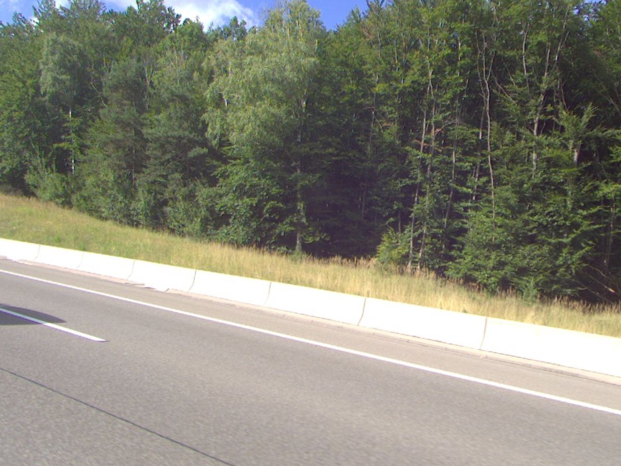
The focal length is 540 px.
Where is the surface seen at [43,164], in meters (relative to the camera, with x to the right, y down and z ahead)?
(-25.51, -6.27, 57.72)

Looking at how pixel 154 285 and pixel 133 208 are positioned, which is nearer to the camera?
pixel 154 285

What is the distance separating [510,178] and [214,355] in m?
25.5

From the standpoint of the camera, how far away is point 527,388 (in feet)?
27.5

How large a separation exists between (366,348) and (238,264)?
1537 centimetres

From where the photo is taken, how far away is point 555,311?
2647 centimetres

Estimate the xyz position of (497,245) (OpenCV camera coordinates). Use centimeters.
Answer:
(1151, 67, 3222)

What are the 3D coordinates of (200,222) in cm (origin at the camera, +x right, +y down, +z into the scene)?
(-785, -67, 4137)

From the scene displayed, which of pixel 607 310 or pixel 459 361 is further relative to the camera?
pixel 607 310

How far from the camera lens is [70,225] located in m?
38.1

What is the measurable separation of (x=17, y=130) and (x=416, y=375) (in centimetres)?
6543

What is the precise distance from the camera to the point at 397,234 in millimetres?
33683

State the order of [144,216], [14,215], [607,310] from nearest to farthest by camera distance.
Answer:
[607,310]
[14,215]
[144,216]

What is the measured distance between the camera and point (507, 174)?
31361mm

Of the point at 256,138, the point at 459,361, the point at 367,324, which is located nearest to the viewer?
the point at 459,361

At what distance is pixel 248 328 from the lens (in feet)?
38.6

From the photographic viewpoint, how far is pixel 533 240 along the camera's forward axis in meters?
32.7

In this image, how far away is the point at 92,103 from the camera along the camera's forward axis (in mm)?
57860

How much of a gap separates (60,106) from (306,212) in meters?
33.7

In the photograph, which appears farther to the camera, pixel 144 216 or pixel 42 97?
pixel 42 97

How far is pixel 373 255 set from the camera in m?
38.1

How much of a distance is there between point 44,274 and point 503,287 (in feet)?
73.1

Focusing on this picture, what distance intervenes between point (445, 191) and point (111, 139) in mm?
26347
